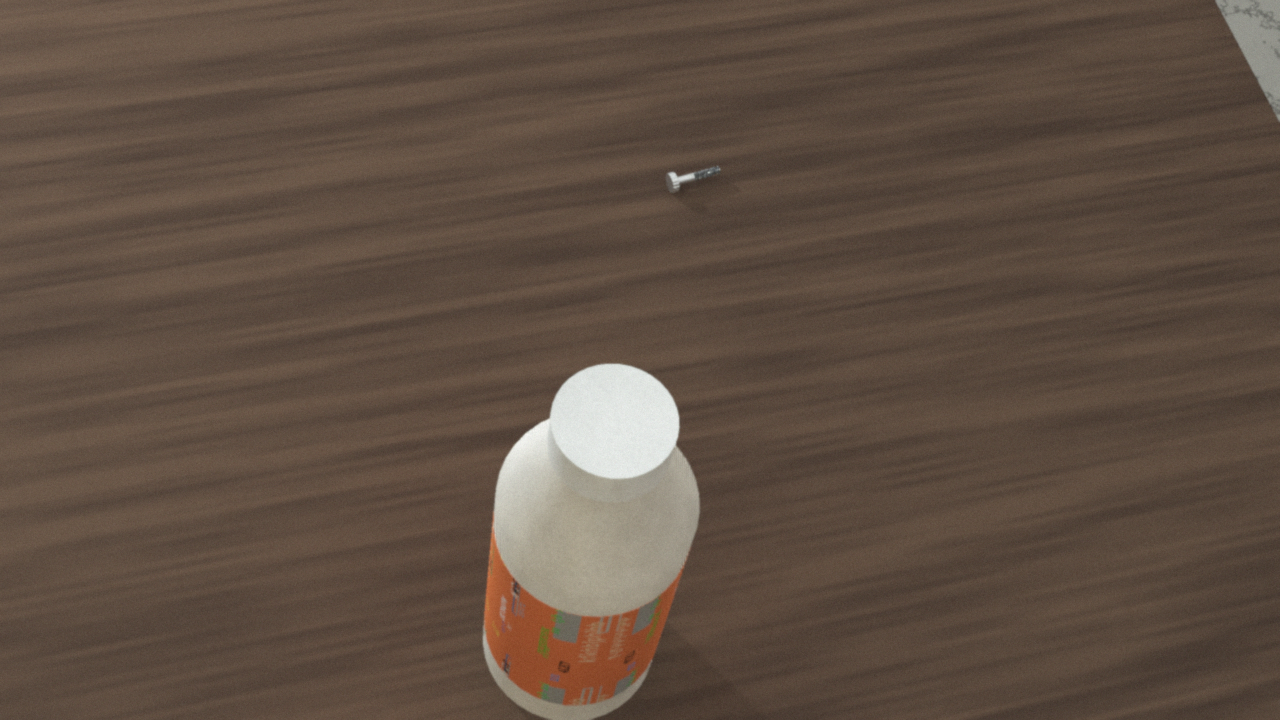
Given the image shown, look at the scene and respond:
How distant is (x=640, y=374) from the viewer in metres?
0.407

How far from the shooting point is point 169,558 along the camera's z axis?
52.2 centimetres

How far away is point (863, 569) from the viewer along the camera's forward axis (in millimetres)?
546

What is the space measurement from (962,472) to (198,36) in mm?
310

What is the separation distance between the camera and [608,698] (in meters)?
0.500

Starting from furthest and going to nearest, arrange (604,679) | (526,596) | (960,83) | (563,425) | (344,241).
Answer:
(960,83), (344,241), (604,679), (526,596), (563,425)

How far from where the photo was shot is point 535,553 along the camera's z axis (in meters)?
0.424

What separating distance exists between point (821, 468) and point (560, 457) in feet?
0.596

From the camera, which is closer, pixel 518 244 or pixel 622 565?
pixel 622 565

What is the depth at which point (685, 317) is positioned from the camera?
0.585 m

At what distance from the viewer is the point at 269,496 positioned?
0.536m

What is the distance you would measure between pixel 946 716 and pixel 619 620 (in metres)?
0.135

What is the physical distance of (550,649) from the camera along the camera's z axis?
462mm

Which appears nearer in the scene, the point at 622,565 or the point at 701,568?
the point at 622,565

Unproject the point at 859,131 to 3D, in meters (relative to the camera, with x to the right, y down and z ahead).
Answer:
(0.080, -0.084, 0.633)

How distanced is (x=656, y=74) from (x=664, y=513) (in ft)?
0.847

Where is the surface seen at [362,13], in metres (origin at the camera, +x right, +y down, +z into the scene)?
(-0.102, -0.127, 0.634)
